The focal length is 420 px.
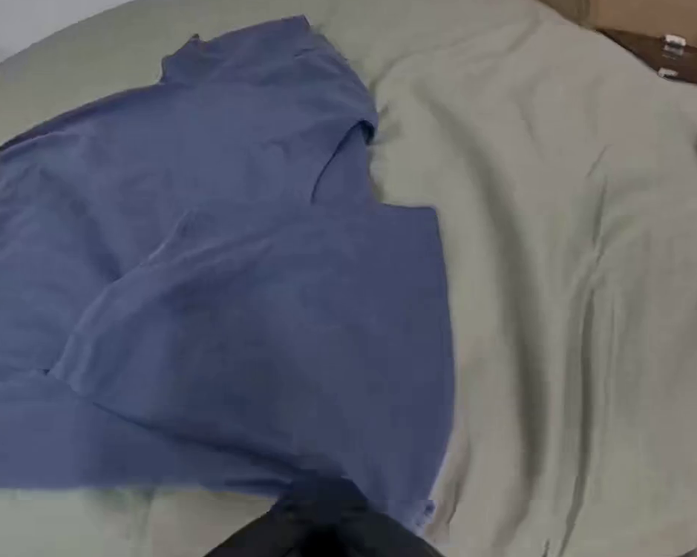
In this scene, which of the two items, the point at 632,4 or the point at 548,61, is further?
the point at 632,4

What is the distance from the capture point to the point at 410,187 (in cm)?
28.9

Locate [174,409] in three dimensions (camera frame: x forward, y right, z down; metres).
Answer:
(0.180, -0.082, 0.061)

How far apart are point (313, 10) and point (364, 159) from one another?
0.403 m

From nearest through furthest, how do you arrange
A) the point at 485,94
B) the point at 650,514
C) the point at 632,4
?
the point at 650,514
the point at 485,94
the point at 632,4

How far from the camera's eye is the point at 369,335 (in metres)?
0.206

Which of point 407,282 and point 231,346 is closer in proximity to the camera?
point 231,346

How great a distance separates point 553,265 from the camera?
0.241 meters

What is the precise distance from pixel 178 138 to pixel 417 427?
0.296 meters

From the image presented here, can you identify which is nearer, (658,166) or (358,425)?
(358,425)

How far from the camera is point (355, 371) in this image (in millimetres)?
194

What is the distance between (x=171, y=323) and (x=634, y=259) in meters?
0.288

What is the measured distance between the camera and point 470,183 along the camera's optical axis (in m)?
0.288

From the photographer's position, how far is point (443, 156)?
1.008 ft

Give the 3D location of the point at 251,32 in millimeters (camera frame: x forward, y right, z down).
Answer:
(439, -109, -294)

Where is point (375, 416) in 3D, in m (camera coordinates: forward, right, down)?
(0.180, 0.013, 0.061)

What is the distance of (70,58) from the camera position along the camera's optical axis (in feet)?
2.017

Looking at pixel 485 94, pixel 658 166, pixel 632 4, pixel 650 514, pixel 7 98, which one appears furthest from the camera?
pixel 7 98

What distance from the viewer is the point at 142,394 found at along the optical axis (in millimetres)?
186

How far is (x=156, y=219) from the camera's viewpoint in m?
0.270

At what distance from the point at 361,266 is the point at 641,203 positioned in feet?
0.746

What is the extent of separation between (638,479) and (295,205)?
0.251 meters

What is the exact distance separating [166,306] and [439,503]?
0.170 meters
